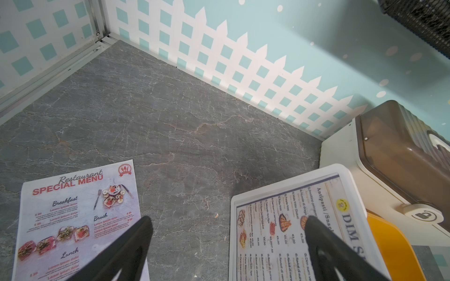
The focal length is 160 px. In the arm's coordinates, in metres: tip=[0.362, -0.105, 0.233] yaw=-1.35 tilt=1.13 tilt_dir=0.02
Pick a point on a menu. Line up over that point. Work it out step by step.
Menu: at (80, 208)
Spot straight below the gripper: (174, 244)
Offset right in the picture ~ -0.149 m
Offset up in the picture ~ 0.042 m
Picture right, in the arm's axes = (cos(yaw), sin(yaw)) = (cos(-1.35), sin(-1.35)) = (0.219, -0.976)
Picture up, in the arm's axes = (-sin(yaw), cos(yaw)) = (0.976, 0.219)
Move = offset right * picture right + offset up * picture up = -0.149 * (0.219, -0.976) + 0.042 * (0.976, 0.219) = (0.008, 0.155) m
Target = tip + move = (0.362, -0.105) + (0.008, 0.155) = (0.370, 0.050) m
Length of the move = sqrt(0.008**2 + 0.155**2) = 0.155 m
Already lined up (within 0.02 m)? 0.155 >= 0.02, so no
